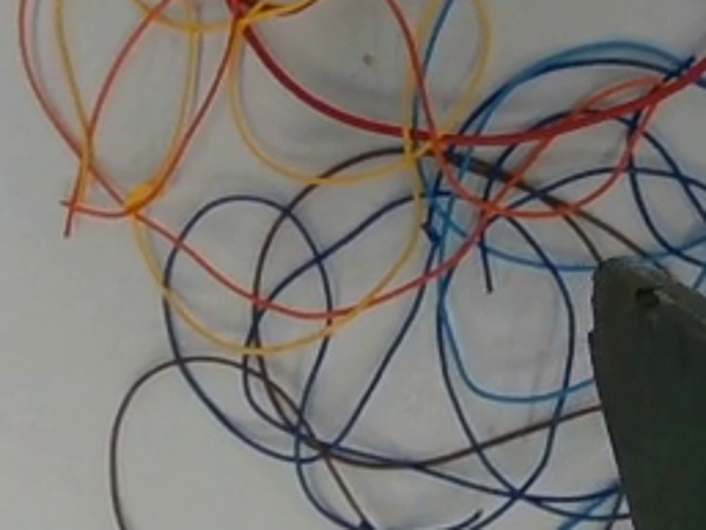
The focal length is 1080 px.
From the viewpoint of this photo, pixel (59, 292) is 37.1 cm away.
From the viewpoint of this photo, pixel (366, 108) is 34.6 cm away.
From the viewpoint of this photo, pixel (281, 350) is 36.0 cm away.
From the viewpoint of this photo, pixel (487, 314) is 35.0 cm away.
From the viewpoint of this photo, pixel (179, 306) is 36.4 cm away.
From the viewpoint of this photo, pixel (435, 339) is 35.4 cm away.
